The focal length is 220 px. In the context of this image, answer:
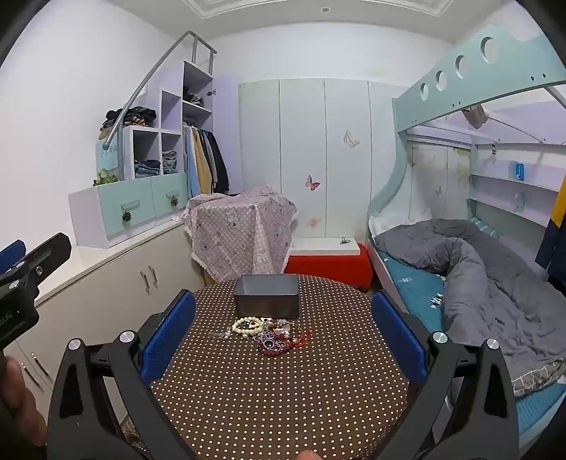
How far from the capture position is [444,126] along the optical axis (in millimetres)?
1139

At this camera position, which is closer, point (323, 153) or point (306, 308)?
point (306, 308)

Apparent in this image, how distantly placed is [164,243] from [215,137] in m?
1.126

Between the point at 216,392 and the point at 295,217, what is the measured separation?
1.730 m

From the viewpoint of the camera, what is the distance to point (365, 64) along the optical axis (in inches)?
56.83

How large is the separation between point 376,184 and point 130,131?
1845 millimetres

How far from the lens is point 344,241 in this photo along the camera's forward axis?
181.0 cm

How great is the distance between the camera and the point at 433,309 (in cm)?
77.2

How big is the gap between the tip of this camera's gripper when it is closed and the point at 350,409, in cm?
26.8

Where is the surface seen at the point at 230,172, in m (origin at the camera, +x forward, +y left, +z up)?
(1.825, 0.444, 0.509)

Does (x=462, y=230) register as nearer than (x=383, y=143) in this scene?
Yes

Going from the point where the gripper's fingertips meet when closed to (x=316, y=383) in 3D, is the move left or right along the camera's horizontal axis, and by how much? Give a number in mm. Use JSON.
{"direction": "right", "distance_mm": 54}

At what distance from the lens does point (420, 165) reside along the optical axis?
1.612m

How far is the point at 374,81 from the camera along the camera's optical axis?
1483 mm

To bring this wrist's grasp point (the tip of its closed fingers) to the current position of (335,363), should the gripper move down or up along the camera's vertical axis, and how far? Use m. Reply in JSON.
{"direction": "down", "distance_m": 0.198}

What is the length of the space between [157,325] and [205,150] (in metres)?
1.663

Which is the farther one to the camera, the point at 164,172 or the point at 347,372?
the point at 164,172

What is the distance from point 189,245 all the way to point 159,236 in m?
0.278

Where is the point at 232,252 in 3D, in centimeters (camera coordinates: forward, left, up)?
(129.5, 29.7, -12.9)

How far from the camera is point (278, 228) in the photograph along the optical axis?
5.209ft

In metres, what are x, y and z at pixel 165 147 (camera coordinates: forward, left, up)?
(1.280, 0.807, 0.575)

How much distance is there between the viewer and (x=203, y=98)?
5.383 ft

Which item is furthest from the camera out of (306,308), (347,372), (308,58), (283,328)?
(308,58)

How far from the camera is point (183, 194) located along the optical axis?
53.13 inches

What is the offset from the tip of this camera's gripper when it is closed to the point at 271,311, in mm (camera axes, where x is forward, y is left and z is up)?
(327, 23, -139)

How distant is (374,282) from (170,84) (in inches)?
90.02

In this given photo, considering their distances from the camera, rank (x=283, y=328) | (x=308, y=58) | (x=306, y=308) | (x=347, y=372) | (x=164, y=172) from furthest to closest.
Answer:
(x=308, y=58)
(x=164, y=172)
(x=306, y=308)
(x=283, y=328)
(x=347, y=372)
